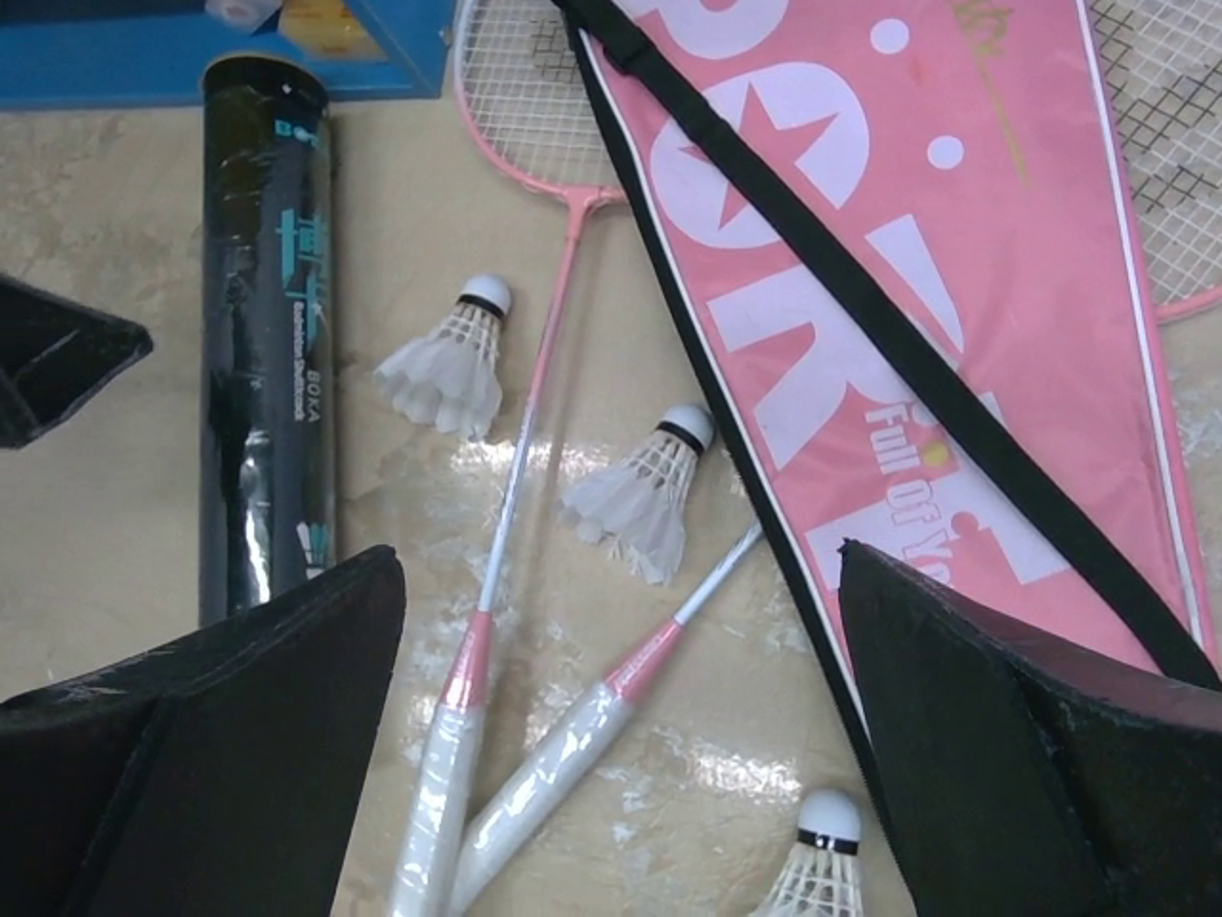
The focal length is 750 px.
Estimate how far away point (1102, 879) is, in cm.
6.9
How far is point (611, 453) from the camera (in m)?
0.388
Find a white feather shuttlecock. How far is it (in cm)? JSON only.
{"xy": [816, 883], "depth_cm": 31.0}
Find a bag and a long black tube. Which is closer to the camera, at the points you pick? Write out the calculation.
Bag: pixel (881, 201), depth ≈ 34.2 cm
Long black tube: pixel (270, 400), depth ≈ 38.4 cm
Comparison: 34.2 < 38.4
Closer to the camera: bag
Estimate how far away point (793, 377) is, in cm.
34.2
